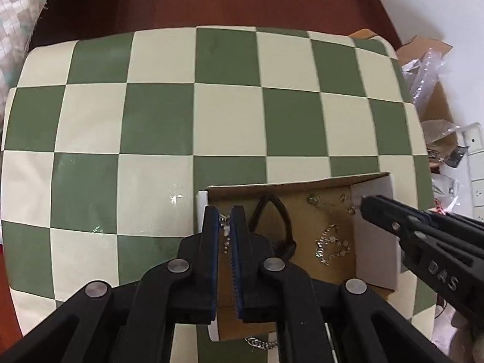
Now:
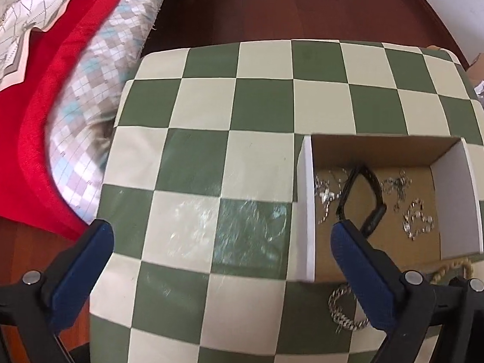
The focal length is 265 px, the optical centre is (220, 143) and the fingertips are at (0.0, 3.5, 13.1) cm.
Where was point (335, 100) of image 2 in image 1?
[244, 110]
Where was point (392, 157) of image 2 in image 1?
[306, 189]
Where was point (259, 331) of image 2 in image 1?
[180, 357]
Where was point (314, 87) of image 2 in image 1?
[219, 93]
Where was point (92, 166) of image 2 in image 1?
out of view
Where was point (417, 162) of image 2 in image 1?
[335, 184]
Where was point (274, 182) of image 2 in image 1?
[172, 215]
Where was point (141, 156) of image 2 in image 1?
[31, 187]
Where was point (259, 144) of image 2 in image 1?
[154, 170]
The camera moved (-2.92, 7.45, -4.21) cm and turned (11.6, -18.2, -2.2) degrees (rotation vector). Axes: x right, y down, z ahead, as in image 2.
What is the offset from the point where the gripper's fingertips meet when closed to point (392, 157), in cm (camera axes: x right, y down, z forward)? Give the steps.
Same point in image 1: (306, 189)
Lens distortion: significant, but it mostly cancels in the depth
With the camera's turn undone = (306, 189) rotated by (-11.6, 18.2, 2.2) degrees = (421, 268)
Disparity in y = 268 − 157 = 111 px
Pixels from centre = 268 − 143 = 125 px
Depth = (focal length × move down − pixels from centre × move ahead) ÷ disparity = (265 × 7.45 − 125 × (-4.21)) ÷ 111 = (1974.25 − (-526.25)) ÷ 111 = 2500.5 ÷ 111 = 22.5 cm
Right of the camera ≈ 17.3 cm
Down from the camera ≈ 1.4 cm
Offset = (right, down, depth) − fingertips = (17.3, 1.4, 22.5) − (0.0, 3.5, 13.1) = (17.3, -2.1, 9.4) cm
Would the fingertips close on that exact spot? no
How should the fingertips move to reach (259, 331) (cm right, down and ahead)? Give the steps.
Same point in image 1: (180, 357)
Lens distortion: too large to triangulate
Estimated depth ≈ 20.0 cm
Right of the camera ≈ 3.6 cm
Down from the camera ≈ 17.5 cm
Offset = (right, down, depth) − fingertips = (3.6, 17.5, 20.0) − (0.0, 3.5, 13.1) = (3.6, 14.0, 6.9) cm
Would the fingertips close on that exact spot? no
